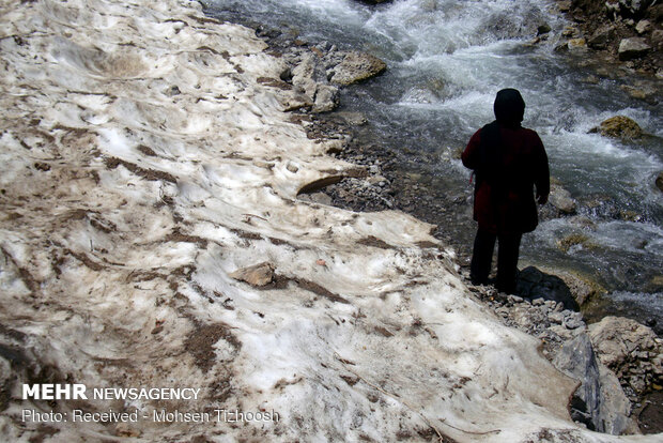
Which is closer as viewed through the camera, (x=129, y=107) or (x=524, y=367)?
(x=524, y=367)

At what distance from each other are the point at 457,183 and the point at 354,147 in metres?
1.78

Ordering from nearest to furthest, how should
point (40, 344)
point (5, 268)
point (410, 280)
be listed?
point (40, 344), point (5, 268), point (410, 280)

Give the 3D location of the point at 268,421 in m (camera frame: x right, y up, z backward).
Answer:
(-0.36, -1.16, -3.08)

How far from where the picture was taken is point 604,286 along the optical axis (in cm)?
654

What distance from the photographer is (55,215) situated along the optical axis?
475cm

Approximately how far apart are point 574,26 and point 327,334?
13.4 metres

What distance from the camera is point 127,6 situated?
35.9ft

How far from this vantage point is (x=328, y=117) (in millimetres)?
9570

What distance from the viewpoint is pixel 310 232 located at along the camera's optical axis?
19.8 feet

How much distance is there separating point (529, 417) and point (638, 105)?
9.40m

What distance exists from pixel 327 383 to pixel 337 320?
910 millimetres

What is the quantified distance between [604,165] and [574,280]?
354cm

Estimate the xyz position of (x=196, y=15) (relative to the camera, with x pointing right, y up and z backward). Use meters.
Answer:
(-3.01, 4.58, -11.81)

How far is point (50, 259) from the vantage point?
4164 millimetres

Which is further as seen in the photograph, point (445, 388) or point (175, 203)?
point (175, 203)

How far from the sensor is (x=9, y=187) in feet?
16.5

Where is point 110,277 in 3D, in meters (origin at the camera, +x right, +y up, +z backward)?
(-1.77, -0.45, -4.25)

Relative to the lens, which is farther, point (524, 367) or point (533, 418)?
point (524, 367)

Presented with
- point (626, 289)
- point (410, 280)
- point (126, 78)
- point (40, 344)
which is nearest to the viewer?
point (40, 344)

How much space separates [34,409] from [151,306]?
1.30 m

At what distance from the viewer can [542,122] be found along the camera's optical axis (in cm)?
1013

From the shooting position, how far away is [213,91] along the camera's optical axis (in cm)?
894
